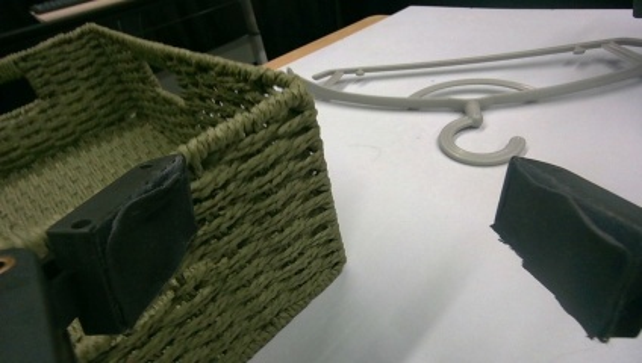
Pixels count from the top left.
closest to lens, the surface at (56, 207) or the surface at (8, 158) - The surface at (56, 207).
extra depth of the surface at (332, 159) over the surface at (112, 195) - 9.1 inches.
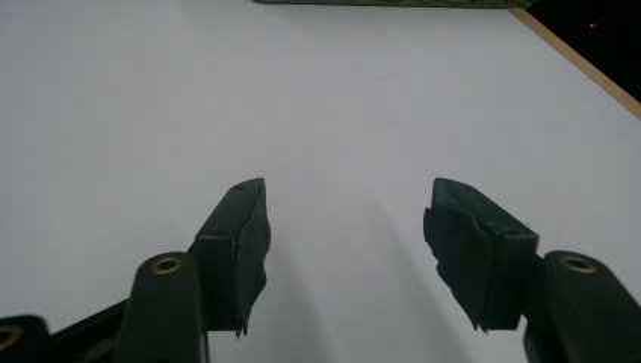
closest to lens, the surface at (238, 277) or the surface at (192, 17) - The surface at (238, 277).
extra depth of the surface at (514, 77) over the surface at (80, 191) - 6.6 inches.
